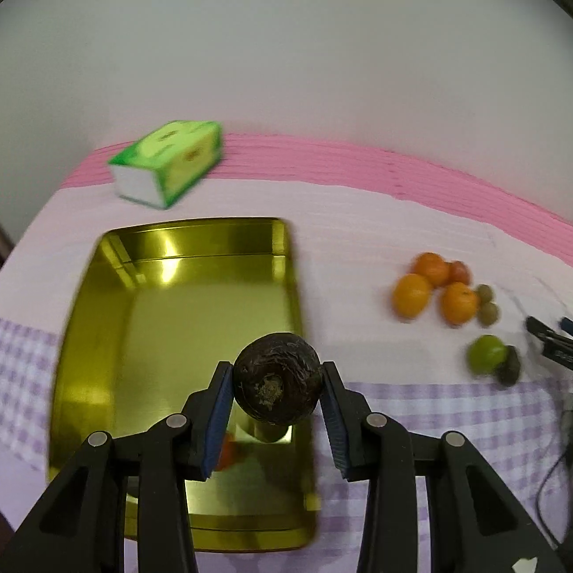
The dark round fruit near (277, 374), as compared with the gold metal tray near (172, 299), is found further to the right in the image.
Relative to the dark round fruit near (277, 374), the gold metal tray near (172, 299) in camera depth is farther.
